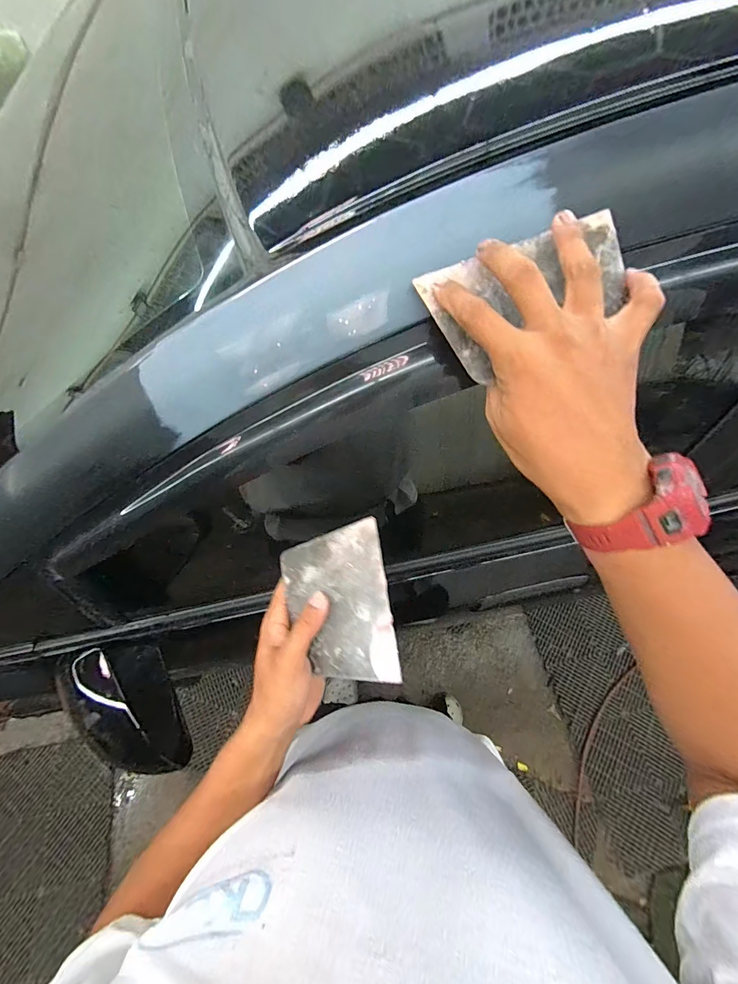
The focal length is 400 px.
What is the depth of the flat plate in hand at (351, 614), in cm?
37.5
